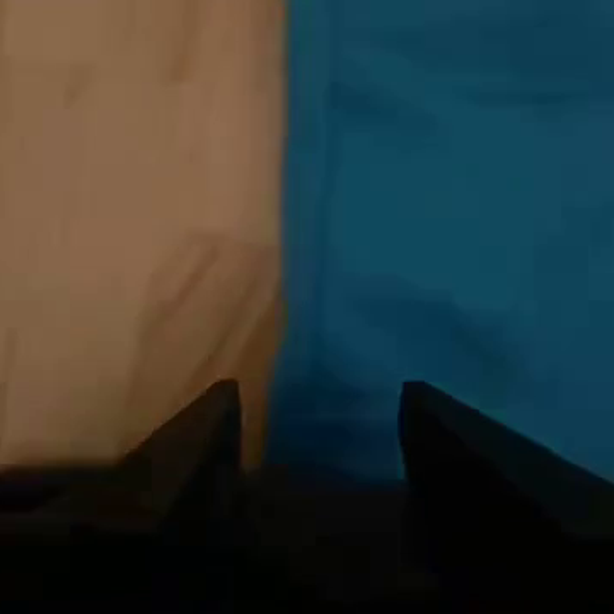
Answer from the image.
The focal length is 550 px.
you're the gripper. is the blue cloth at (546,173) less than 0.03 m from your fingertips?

Nope

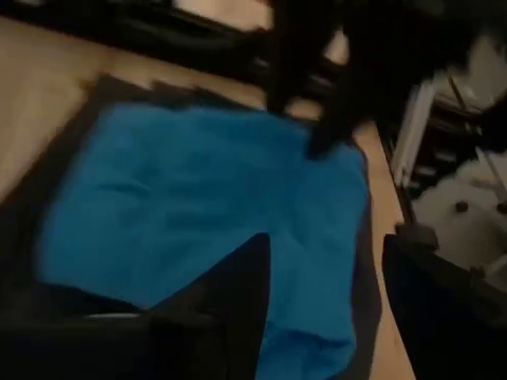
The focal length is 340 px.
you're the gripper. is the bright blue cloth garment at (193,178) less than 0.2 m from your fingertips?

Yep

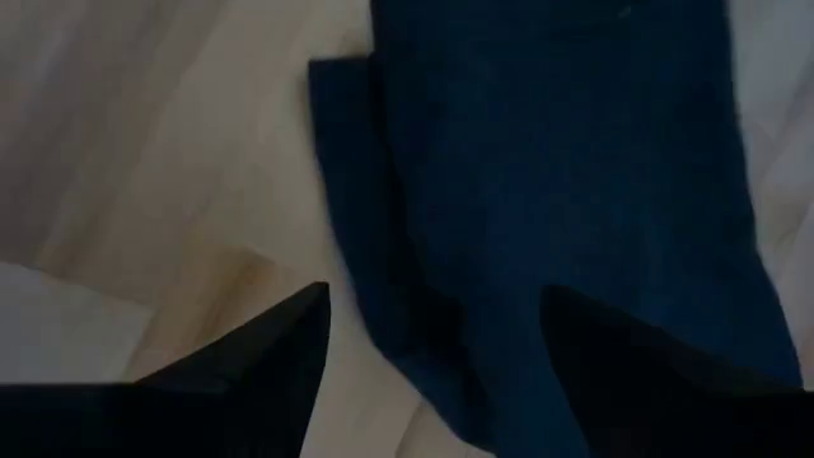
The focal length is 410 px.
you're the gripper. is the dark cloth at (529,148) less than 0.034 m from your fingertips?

Nope

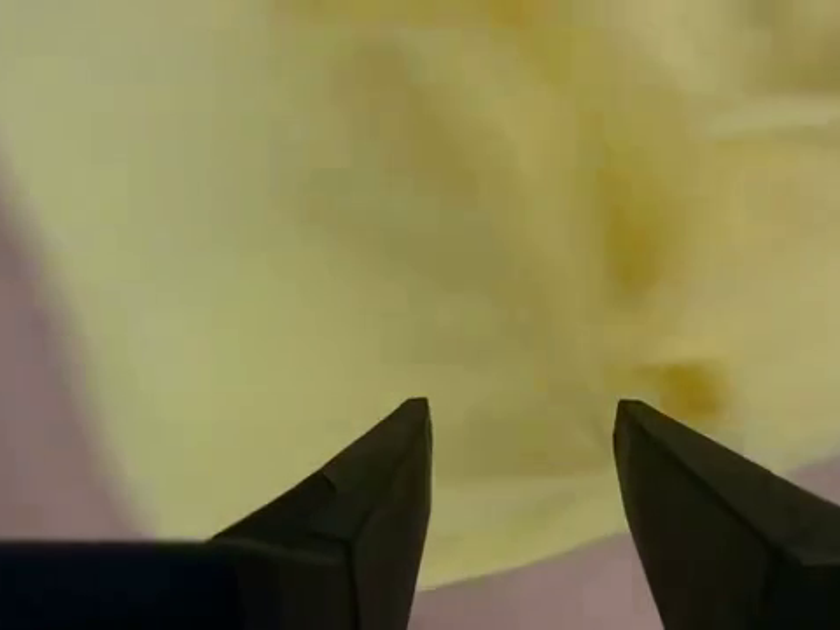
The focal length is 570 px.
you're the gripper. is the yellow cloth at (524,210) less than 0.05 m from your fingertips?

Nope

